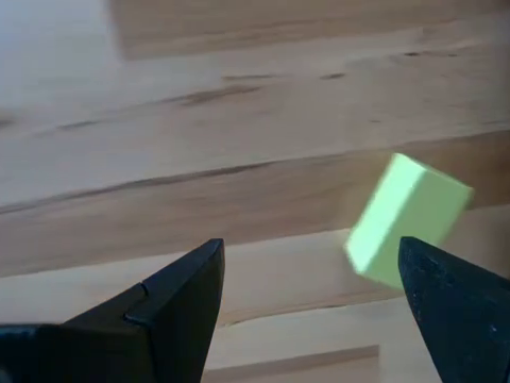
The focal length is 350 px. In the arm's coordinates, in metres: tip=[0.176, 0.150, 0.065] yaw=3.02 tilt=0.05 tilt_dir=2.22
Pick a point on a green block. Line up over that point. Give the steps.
Green block: at (419, 201)
Going straight down, the gripper lands at: (298, 171)
Offset right in the picture ≈ 0.054 m
Offset up in the picture ≈ -0.005 m
Picture right, in the arm's axes = (cos(yaw), sin(yaw)) = (cos(3.02), sin(3.02)) = (-0.993, 0.121)
Picture up, in the arm's axes = (-sin(yaw), cos(yaw)) = (-0.121, -0.993)
Move = offset right × picture right + offset up × picture up = 0.054 × (-0.993, 0.121) + (-0.005) × (-0.121, -0.993) = (-0.053, 0.011) m
New position = tip + move = (0.176, 0.150) + (-0.053, 0.011) = (0.123, 0.161) m
Length of the move = √((-0.053)² + 0.011²) = 0.054 m
Lined up to begin with (within 0.02 m)? 0.054 ≥ 0.02, so no
